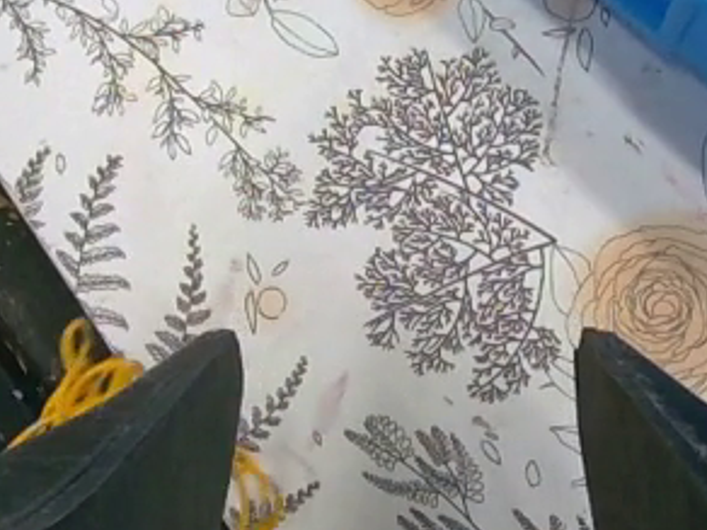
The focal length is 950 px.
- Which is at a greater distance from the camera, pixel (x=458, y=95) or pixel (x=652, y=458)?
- pixel (x=458, y=95)
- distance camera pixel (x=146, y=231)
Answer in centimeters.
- 23.7 cm
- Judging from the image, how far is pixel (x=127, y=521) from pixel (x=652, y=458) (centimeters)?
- 5.4 cm
